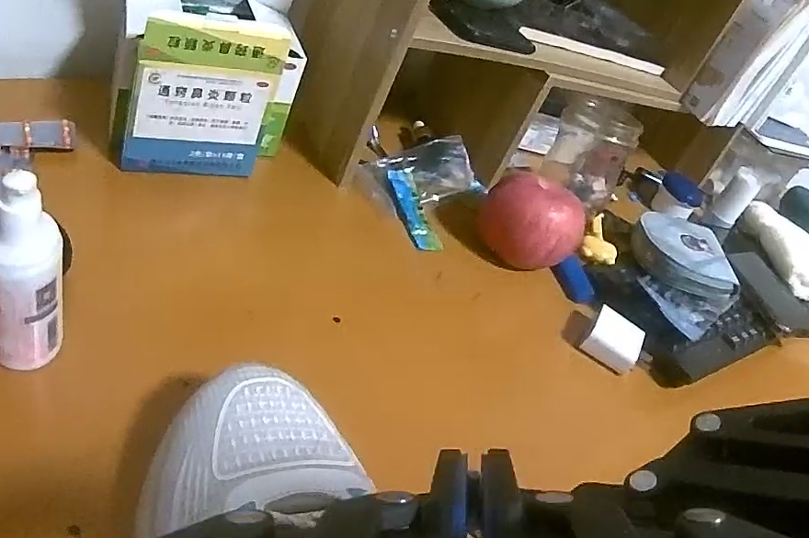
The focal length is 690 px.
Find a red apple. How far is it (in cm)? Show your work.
Pixel: (531, 220)
Edge pixels: (495, 186), (567, 257)
Apparent size = √((567 − 495)² + (257 − 186)²) = 101 px
Physical size ≈ 8.0 cm
Depth = focal length × physical size ÷ apparent size = 690 × 8.0 ÷ 101 = 54.7 cm
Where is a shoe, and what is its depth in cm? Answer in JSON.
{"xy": [250, 441], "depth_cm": 27.8}
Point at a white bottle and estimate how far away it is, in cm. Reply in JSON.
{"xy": [20, 246], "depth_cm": 26.1}
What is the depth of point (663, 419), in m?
0.504
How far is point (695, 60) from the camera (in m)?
0.660
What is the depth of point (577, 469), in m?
0.431
